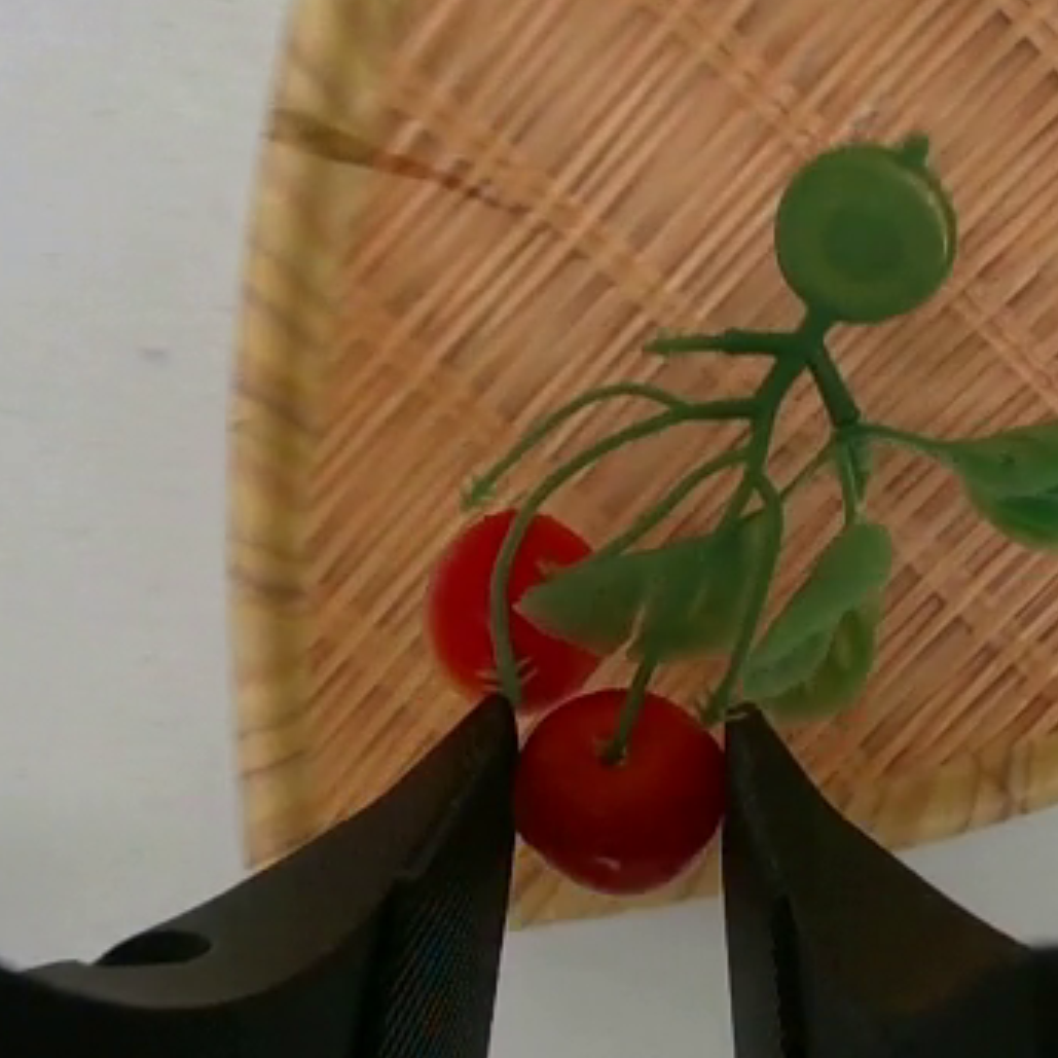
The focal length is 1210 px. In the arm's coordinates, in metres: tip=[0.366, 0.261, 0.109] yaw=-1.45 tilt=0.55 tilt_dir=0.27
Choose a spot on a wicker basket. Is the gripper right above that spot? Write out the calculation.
Wicker basket: pixel (569, 47)
Where the gripper would land: (619, 726)
Offset right in the image ≈ -0.018 m
Offset up in the image ≈ 0.083 m
Image right, in the arm's axes = (cos(yaw), sin(yaw)) = (cos(-1.45), sin(-1.45)) = (0.121, -0.993)
Image up, in the arm's axes = (-sin(yaw), cos(yaw)) = (0.993, 0.121)
Move = offset right × image right + offset up × image up = -0.018 × (0.121, -0.993) + 0.083 × (0.993, 0.121) = (0.080, 0.028) m
Target = tip + move = (0.366, 0.261) + (0.080, 0.028) = (0.446, 0.289) m
Length of the move = √(0.080² + 0.028²) = 0.085 m
Lined up (within 0.02 m)? 0.085 ≥ 0.02, so no
